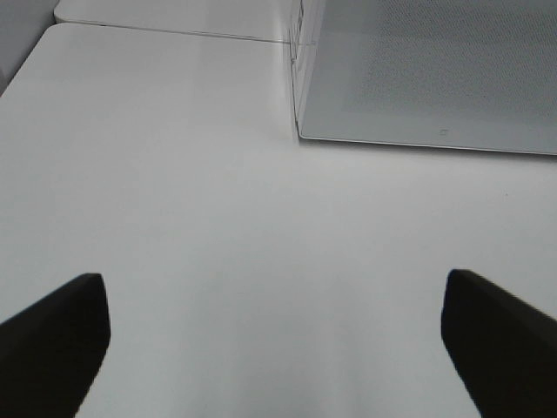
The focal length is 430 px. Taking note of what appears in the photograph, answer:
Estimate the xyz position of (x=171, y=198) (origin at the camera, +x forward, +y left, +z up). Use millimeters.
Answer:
(428, 105, -9)

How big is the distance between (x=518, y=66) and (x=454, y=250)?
0.186 m

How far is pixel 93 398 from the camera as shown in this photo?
0.300 metres

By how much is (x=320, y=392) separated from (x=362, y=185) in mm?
218

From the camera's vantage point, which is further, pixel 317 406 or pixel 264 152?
pixel 264 152

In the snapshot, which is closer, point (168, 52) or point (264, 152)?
point (264, 152)

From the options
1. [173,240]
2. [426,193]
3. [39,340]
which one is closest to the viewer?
[39,340]

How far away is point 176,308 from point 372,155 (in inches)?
10.77

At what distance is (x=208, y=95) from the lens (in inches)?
21.67

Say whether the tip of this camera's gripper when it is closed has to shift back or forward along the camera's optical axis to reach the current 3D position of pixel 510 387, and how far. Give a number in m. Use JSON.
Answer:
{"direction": "back", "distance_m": 0.029}

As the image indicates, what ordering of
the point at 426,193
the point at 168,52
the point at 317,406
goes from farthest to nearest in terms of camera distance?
the point at 168,52
the point at 426,193
the point at 317,406

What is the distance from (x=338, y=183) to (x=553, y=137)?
0.810 feet

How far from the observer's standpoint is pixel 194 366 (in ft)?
1.054

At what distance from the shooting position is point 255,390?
31.3cm

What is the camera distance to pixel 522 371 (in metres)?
0.088

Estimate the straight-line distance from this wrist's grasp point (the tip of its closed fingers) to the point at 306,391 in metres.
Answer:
0.227

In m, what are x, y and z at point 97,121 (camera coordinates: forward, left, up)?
(0.498, 0.207, 0.079)

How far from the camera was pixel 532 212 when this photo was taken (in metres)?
0.452

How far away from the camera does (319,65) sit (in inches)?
16.77

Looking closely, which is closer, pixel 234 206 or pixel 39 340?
pixel 39 340

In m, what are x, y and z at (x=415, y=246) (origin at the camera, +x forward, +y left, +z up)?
(0.410, -0.132, -0.054)

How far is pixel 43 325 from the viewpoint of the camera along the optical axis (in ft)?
0.293

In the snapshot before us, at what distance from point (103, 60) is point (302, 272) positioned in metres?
0.408

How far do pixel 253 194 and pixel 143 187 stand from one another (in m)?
0.112

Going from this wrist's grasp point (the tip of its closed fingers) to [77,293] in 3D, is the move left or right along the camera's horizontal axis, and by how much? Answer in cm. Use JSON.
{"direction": "left", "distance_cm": 4.7}

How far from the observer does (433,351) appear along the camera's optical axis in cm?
34.5

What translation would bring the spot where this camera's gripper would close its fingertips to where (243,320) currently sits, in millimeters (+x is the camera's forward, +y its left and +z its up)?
(228, 27, -74)
